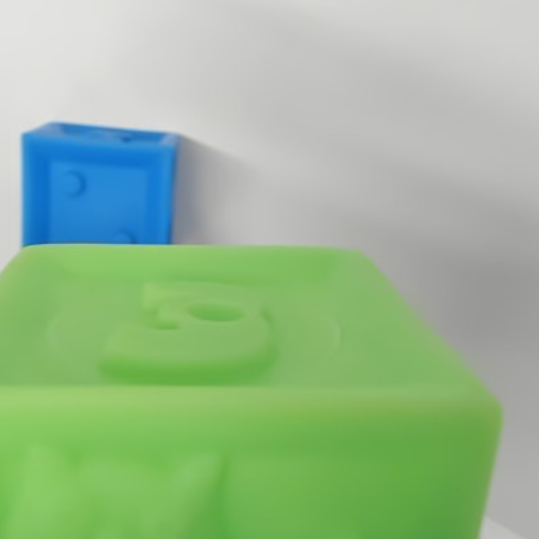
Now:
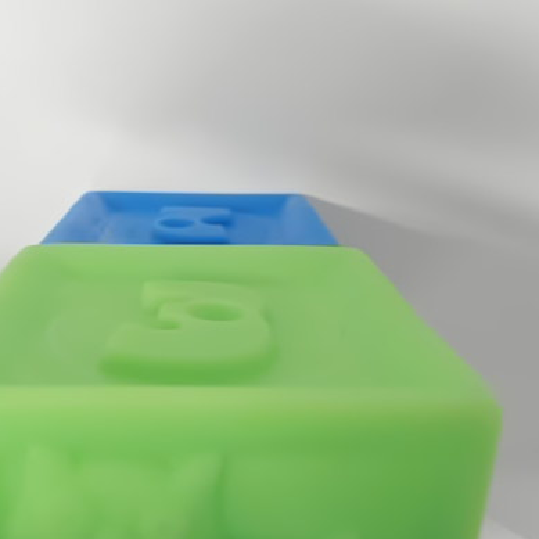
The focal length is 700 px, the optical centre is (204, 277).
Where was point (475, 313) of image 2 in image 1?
[273, 210]
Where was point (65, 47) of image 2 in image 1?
[45, 39]
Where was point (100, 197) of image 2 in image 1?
[60, 125]
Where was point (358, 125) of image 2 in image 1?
[207, 95]
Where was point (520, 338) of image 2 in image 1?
[298, 227]
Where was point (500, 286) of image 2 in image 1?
[286, 194]
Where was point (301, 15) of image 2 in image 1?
[176, 32]
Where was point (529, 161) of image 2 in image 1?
[301, 123]
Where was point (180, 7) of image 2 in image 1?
[110, 22]
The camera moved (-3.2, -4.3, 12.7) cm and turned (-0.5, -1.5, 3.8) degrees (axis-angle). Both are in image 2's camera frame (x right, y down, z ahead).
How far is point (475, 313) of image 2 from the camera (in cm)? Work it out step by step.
Same point in image 1: (273, 210)
Lens distortion: small
Without the rotation = (273, 210) rotated by (0.5, 1.5, -3.8) degrees = (287, 199)
Shift in x = 287 − 475 = -188 px
Pixels from centre = 287 − 204 = 83 px
Depth = (focal length × move right − pixels from centre × move ahead) / shift = (700 × (-3.2) − 83 × 12.7) / (-188) = (-2240 − 1054.1) / (-188) = -3294.1 / (-188) = 17.5 cm
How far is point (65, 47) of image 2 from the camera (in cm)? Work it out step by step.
Same point in image 1: (45, 39)
Lens distortion: small
Without the rotation = (45, 39) rotated by (0.5, 1.5, -3.8) degrees = (48, 44)
Shift in x = 48 − 65 = -17 px
Pixels from centre = 48 − 204 = -156 px
Depth = (focal length × move right − pixels from centre × move ahead) / shift = (700 × (-3.2) − (-156) × 12.7) / (-17) = (-2240 − (-1981.2)) / (-17) = -258.8 / (-17) = 15.2 cm
